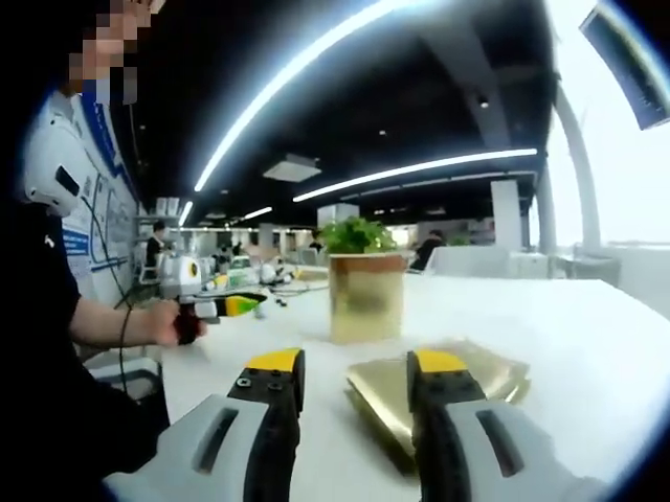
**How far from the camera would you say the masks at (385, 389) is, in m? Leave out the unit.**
0.158

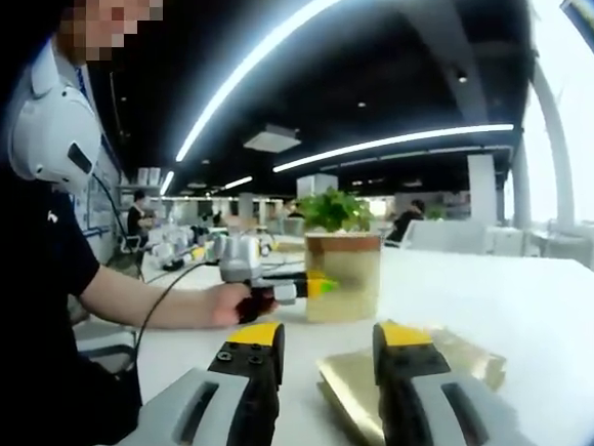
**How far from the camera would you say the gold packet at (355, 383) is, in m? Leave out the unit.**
0.137

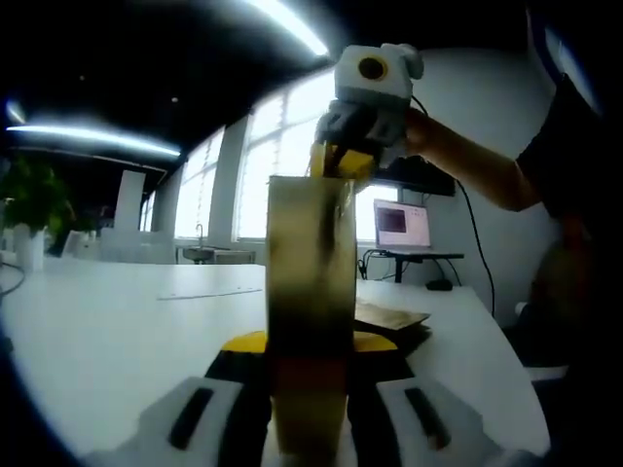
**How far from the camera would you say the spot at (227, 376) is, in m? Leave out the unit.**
0.061

